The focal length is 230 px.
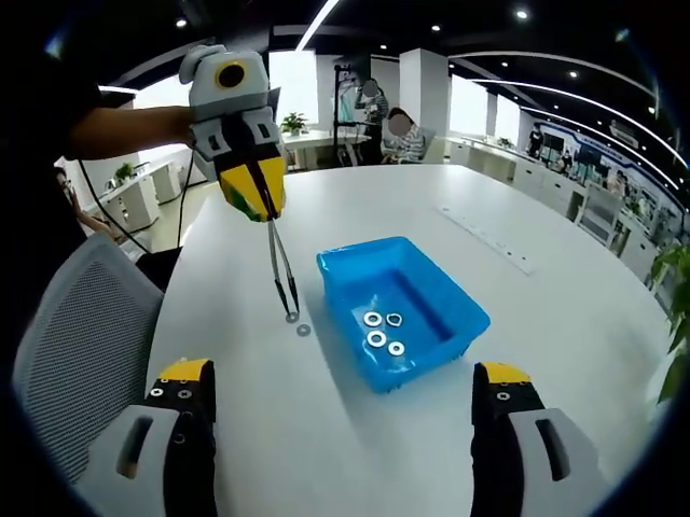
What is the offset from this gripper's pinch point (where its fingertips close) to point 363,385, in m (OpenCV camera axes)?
(0.012, 0.050, 0.061)

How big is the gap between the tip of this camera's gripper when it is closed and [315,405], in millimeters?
83

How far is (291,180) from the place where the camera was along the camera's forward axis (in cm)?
73.0

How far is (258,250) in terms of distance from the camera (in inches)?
14.63

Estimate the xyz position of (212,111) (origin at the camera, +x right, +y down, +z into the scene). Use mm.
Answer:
(-121, -137, 146)

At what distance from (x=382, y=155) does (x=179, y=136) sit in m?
2.515

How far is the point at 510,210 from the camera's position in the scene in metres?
0.545

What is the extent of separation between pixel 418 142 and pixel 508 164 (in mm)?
1573

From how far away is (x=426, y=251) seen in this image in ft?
1.196

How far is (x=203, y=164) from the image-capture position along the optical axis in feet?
0.467

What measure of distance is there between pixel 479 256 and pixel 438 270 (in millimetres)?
173

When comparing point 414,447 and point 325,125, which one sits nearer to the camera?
point 414,447

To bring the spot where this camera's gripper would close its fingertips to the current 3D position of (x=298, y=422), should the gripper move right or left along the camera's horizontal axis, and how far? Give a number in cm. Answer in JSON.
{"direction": "left", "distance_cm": 4.5}

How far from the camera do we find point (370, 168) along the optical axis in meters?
0.840

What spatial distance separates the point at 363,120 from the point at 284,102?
2380 mm

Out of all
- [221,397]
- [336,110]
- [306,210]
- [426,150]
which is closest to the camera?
[221,397]

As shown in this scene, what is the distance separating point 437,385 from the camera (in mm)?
181

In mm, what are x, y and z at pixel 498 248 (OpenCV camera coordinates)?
(297, -29, 373)

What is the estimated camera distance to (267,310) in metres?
0.262

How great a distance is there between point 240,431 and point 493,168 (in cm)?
348.8

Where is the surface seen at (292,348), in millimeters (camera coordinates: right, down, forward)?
(-56, 89, 220)

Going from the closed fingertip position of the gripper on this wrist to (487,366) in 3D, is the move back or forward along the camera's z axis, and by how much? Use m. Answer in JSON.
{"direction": "back", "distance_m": 0.034}

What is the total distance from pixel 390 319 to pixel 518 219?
1.728 feet

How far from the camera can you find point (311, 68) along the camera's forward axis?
294.8 cm

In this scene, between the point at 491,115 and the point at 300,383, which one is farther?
the point at 491,115

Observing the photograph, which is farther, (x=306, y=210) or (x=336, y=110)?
(x=336, y=110)

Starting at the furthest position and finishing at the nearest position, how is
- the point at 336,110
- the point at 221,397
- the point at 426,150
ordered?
the point at 426,150 > the point at 336,110 > the point at 221,397
